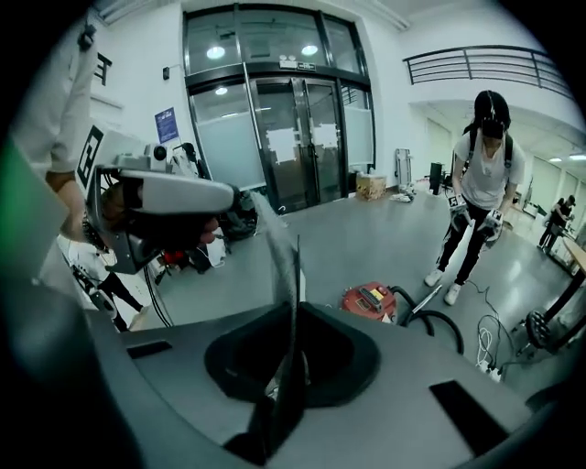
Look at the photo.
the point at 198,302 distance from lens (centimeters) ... 119
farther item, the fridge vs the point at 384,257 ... not in frame
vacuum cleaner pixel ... 369,299
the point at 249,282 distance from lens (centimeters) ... 138
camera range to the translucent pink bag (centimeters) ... not found
